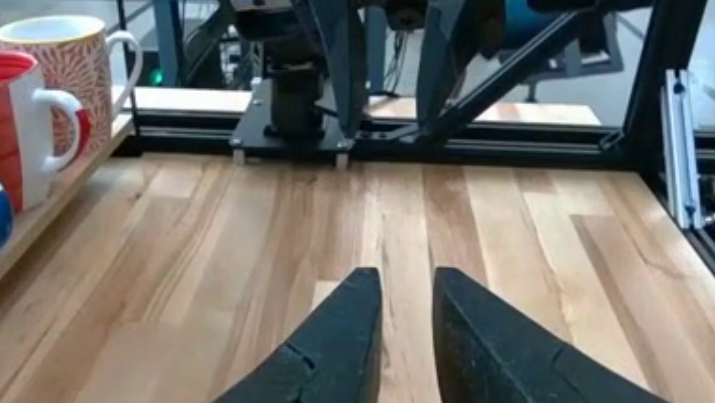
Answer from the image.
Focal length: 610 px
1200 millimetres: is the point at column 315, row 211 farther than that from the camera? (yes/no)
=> No
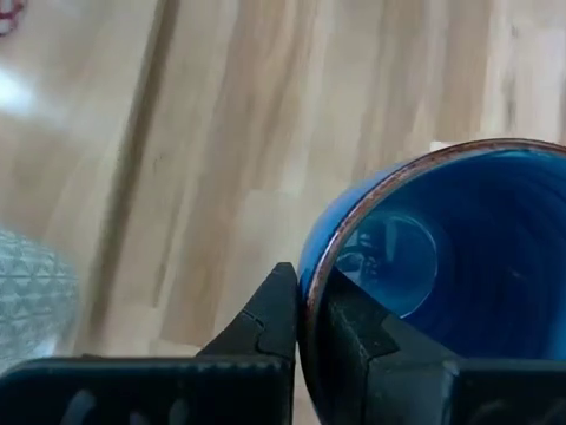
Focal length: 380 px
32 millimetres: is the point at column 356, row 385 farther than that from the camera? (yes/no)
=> Yes
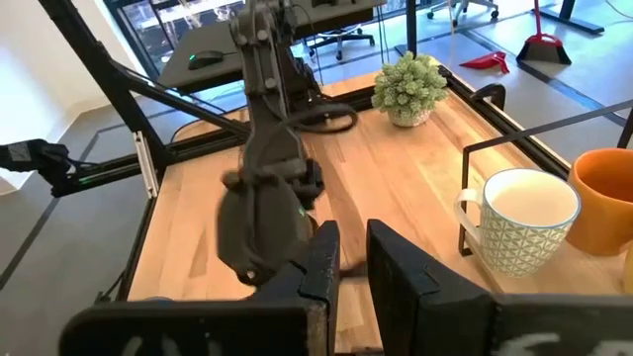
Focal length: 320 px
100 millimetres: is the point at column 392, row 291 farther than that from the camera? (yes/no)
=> No
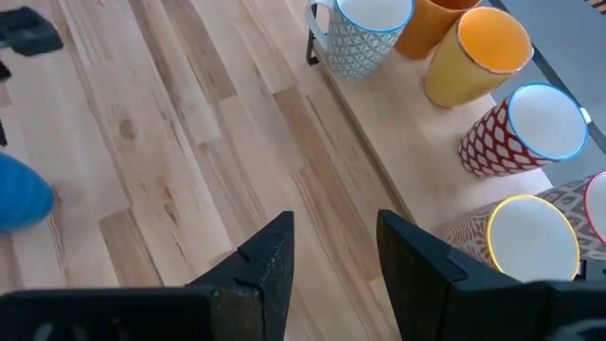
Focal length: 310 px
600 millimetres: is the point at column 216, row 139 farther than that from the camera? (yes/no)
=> No
